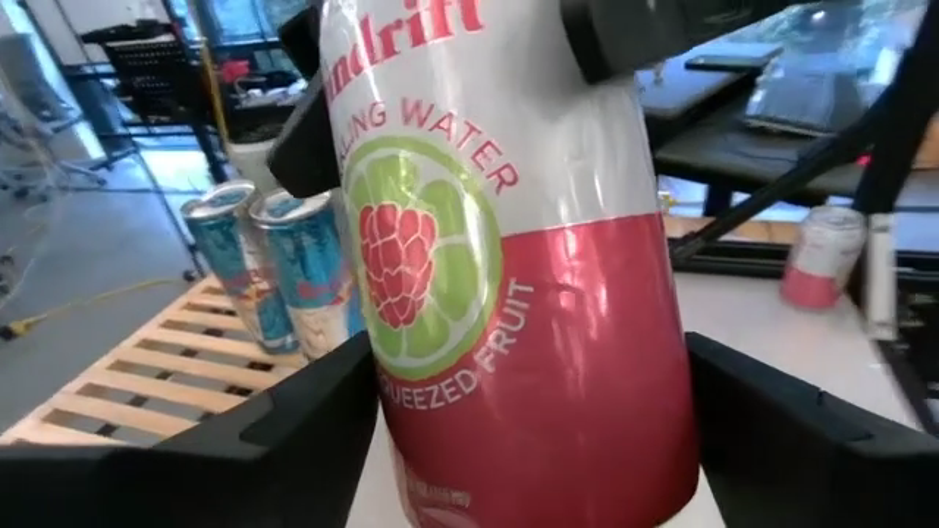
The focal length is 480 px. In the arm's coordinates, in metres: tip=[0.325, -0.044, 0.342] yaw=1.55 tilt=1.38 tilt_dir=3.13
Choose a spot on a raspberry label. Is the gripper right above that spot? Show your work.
Raspberry label: at (398, 264)
Going straight down, the gripper lands at: (517, 351)
Offset right in the image ~ -0.020 m
Offset up in the image ~ -0.016 m (measured parallel to the ground, though from here the point appears above the landing spot)
Image right, in the arm's axes = (cos(yaw), sin(yaw)) = (cos(1.55), sin(1.55)) = (0.021, 1.000)
Image up, in the arm's axes = (-sin(yaw), cos(yaw)) = (-1.000, 0.021)
Move = offset right * image right + offset up * image up = -0.020 * (0.021, 1.000) + (-0.016) * (-1.000, 0.021) = (0.016, -0.020) m
New position = tip + move = (0.325, -0.044) + (0.016, -0.020) = (0.341, -0.064) m
Length of the move = sqrt(0.016**2 + (-0.020)**2) = 0.026 m
Lined up (within 0.02 m)? 0.026 >= 0.02, so no
